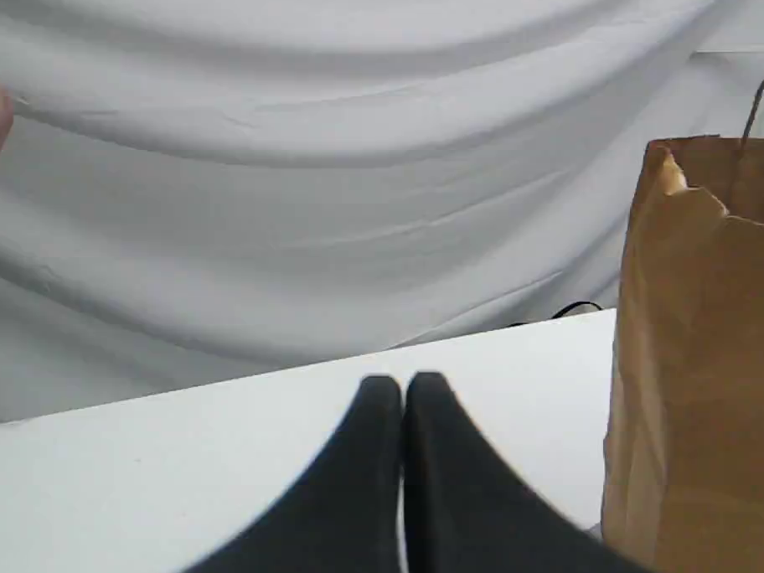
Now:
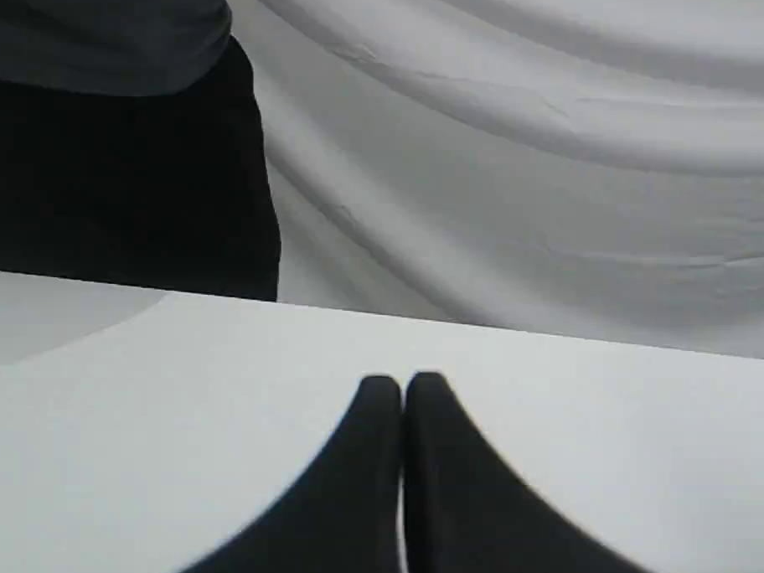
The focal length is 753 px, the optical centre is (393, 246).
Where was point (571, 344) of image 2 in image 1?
[293, 375]
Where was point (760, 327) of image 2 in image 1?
[472, 272]
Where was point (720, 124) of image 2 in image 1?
[391, 107]
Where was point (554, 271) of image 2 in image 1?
[282, 272]
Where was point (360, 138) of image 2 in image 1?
[41, 190]
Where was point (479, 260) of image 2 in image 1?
[206, 281]
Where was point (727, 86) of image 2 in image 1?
[388, 73]
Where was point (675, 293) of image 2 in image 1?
[395, 263]
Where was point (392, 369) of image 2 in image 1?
[114, 468]
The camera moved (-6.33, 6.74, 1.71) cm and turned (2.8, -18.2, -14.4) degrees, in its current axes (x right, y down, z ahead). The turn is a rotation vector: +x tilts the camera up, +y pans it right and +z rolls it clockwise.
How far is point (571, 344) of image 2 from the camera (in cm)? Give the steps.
Same point in image 1: (293, 375)
Lens distortion: small
With the camera's turn undone = (293, 375) rotated by (-2.8, 18.2, 14.4) degrees = (498, 414)
Parallax in x = 498 − 571 = -73 px
Pixels from centre = 498 − 393 = 105 px
Depth = (focal length × move right − pixels from centre × move ahead) ÷ parallax = (753 × (-6.33) − 105 × 1.71) ÷ (-73) = (-4766.49 − 179.55) ÷ (-73) = -4946.04 ÷ (-73) = 67.8 cm
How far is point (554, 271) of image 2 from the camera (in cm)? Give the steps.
Same point in image 1: (282, 272)
Lens distortion: small
With the camera's turn undone = (282, 272) rotated by (-2.8, 18.2, 14.4) degrees = (513, 311)
Parallax in x = 513 − 554 = -41 px
Pixels from centre = 513 − 393 = 120 px
Depth = (focal length × move right − pixels from centre × move ahead) ÷ parallax = (753 × (-6.33) − 120 × 1.71) ÷ (-41) = (-4766.49 − 205.2) ÷ (-41) = -4971.69 ÷ (-41) = 121.3 cm
